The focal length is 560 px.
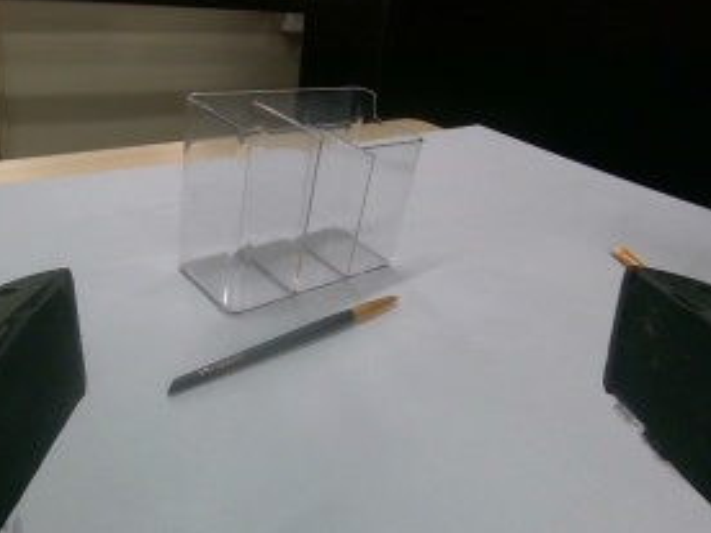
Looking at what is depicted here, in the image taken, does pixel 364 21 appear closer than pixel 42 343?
No

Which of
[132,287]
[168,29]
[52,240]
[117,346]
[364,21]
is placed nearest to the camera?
[117,346]

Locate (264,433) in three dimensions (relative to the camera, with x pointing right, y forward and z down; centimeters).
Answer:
(-3.7, 22.4, 6.7)

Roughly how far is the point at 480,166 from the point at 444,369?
356 mm

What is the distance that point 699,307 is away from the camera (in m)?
0.076

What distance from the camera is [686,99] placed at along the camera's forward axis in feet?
3.130

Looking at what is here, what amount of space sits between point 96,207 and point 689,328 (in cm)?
36.2

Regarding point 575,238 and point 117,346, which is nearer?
point 117,346

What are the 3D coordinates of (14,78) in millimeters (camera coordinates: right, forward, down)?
(-863, 1307, -477)

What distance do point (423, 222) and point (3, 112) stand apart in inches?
53.03

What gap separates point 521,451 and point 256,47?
183.7 cm

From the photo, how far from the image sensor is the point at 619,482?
0.244 m

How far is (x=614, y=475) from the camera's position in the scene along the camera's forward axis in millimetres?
248

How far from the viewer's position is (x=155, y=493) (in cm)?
18.9

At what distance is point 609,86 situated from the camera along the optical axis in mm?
1046

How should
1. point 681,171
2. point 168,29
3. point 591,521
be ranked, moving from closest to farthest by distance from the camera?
point 591,521 < point 681,171 < point 168,29

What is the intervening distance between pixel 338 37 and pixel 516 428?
1322 millimetres

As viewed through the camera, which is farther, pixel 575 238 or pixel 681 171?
pixel 681 171

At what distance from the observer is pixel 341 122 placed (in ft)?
1.123

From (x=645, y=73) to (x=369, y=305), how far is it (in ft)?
2.960

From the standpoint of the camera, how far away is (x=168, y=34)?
62.11 inches

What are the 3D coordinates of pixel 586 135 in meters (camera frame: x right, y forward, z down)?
(0.428, 1.097, -0.248)

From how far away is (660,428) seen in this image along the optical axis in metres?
0.081
